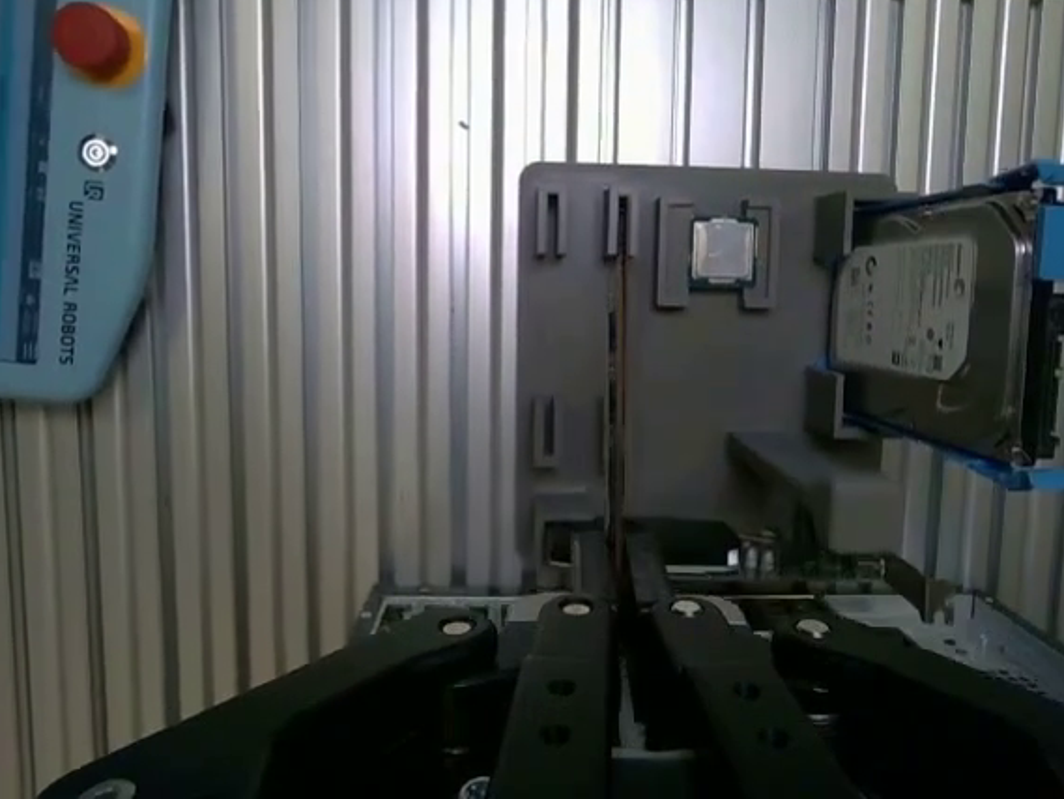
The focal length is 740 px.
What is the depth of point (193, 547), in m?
0.40
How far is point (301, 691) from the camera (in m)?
0.09
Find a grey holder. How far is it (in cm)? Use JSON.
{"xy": [709, 388], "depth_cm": 40.3}
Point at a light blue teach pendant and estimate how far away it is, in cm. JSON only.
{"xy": [34, 146], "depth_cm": 34.5}
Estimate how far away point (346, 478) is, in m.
0.40
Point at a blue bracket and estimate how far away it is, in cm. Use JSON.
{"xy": [1063, 244], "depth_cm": 25.3}
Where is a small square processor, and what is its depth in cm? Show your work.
Position in the image: (724, 251)
Endpoints: (723, 217), (723, 285)
Apparent span = 285 - 217 = 68 px
True span ~ 3.5 cm
Distance from the camera = focal length * true span / apparent span = 740 * 3.5 / 68 = 38.1 cm
